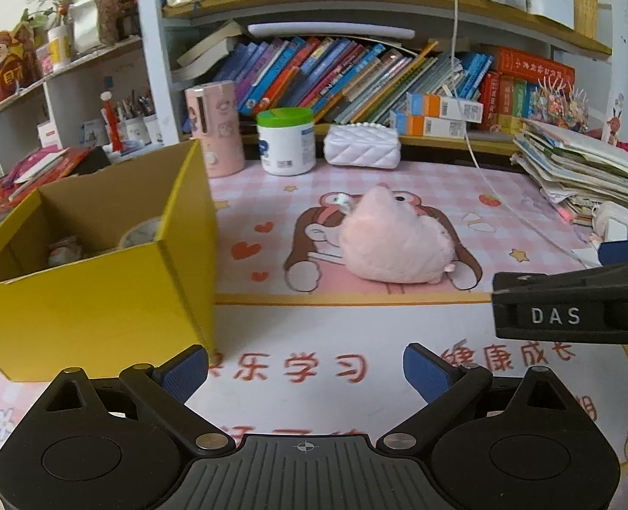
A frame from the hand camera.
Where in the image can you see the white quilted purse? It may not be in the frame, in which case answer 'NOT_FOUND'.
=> (362, 144)
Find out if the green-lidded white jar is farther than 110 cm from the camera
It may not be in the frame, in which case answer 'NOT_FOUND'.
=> no
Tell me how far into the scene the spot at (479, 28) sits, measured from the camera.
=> About 54.7 cm from the camera.
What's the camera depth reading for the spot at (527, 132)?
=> The depth is 45.7 cm.
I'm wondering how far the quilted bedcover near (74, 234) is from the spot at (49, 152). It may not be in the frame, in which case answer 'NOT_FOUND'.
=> NOT_FOUND
